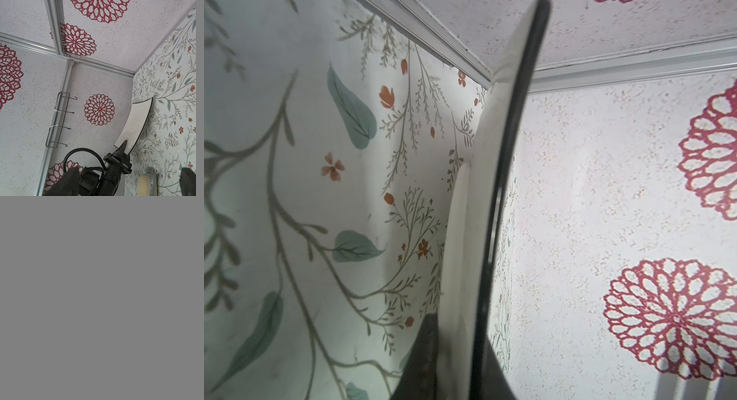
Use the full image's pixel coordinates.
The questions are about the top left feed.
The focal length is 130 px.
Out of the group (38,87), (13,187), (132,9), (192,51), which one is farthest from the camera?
(38,87)

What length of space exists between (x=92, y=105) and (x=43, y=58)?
1.122 ft

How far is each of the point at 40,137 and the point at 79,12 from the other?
0.531 m

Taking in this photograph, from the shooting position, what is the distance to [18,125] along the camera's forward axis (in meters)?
0.695

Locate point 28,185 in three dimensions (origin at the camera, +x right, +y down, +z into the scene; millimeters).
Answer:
(-278, 344, 641)

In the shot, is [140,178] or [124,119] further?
[124,119]

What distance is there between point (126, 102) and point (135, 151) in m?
0.311

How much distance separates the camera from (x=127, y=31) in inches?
21.52

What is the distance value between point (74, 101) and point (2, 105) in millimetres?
295

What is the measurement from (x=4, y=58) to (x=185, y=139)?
2.771ft

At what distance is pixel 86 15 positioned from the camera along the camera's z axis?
1.742 ft

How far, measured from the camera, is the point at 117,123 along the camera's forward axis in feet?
2.481

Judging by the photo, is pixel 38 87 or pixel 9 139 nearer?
pixel 9 139

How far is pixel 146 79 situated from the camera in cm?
57.5

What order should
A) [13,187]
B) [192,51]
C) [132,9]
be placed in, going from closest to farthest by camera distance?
[192,51]
[132,9]
[13,187]

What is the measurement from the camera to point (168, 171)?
1.067ft

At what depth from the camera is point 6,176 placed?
644 mm

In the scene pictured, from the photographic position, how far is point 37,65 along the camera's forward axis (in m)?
0.774

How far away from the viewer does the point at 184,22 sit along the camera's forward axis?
14.26 inches

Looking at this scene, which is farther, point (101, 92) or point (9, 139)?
point (101, 92)

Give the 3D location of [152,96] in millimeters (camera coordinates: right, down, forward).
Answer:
(215, -6, 484)

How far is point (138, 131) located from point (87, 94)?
0.376 m

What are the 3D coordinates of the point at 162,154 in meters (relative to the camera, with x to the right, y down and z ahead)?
(0.194, 0.162, 0.368)
